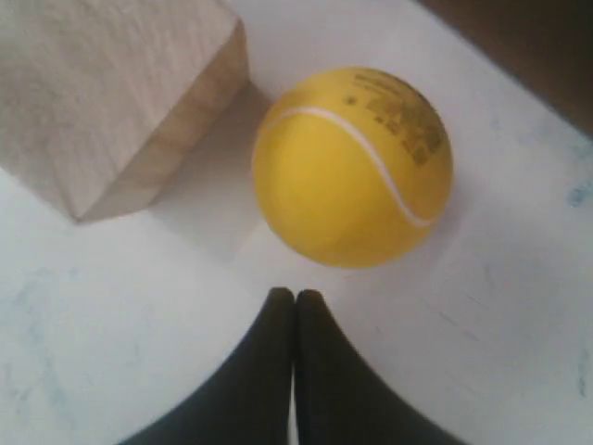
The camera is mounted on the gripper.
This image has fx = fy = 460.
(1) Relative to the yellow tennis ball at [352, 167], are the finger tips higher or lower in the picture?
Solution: lower
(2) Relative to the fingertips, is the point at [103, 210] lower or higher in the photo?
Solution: higher
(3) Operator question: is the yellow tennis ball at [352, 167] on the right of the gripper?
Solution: yes
